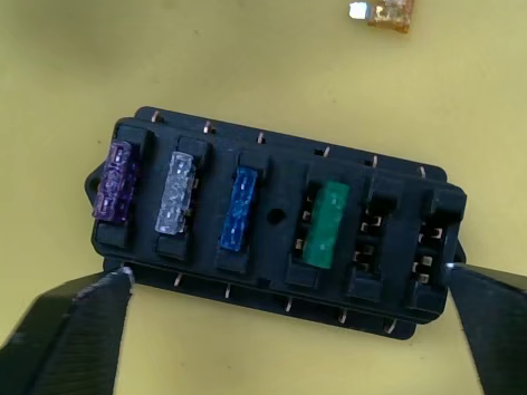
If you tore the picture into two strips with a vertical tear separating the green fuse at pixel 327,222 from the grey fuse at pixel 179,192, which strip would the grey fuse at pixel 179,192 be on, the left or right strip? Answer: left
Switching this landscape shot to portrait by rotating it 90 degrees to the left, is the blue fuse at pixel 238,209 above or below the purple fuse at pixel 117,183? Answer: above
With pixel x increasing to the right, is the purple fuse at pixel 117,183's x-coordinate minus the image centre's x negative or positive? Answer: negative
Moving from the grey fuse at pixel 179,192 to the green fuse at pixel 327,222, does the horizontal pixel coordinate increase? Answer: yes
